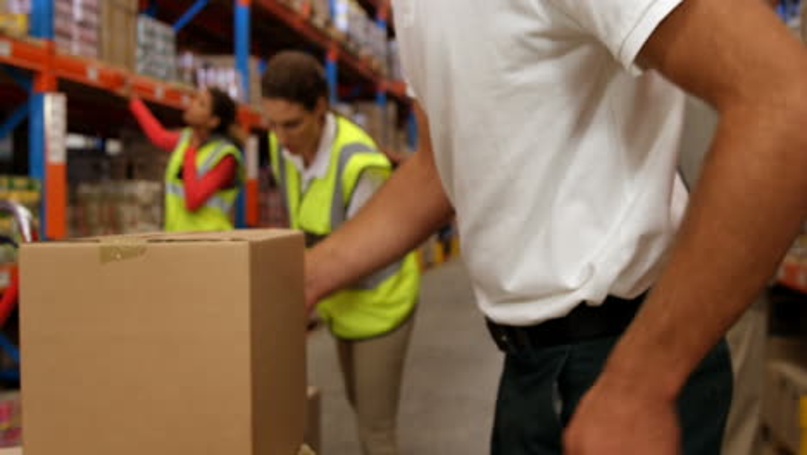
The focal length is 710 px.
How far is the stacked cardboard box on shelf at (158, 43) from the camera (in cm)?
314.3
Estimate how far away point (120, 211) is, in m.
2.98
